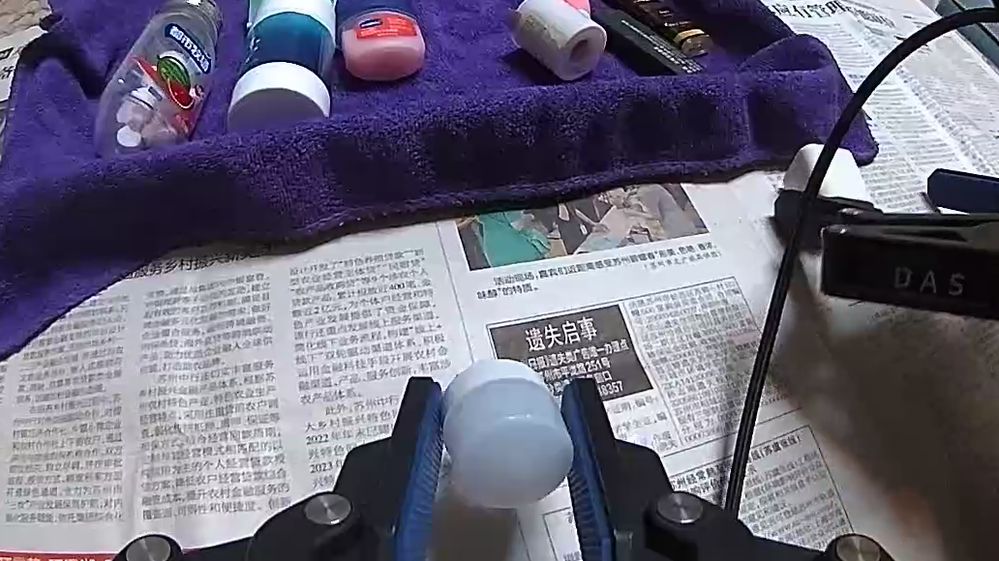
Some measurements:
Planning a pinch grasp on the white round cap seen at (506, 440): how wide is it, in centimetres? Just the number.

2.2

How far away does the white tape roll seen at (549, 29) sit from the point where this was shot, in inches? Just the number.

9.0

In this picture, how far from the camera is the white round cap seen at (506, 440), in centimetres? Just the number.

10.1

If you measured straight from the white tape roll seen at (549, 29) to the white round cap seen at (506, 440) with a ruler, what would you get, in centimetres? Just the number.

17.8

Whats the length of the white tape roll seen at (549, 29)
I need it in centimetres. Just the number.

4.1

